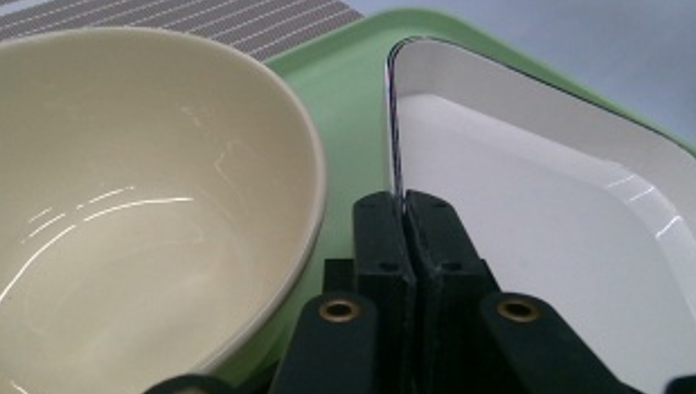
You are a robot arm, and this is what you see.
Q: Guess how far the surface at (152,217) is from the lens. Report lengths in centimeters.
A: 18.5
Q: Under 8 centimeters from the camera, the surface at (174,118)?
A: no
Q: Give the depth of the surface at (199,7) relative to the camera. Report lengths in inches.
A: 11.3
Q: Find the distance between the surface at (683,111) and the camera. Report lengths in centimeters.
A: 25.2
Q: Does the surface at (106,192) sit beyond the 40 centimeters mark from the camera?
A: no
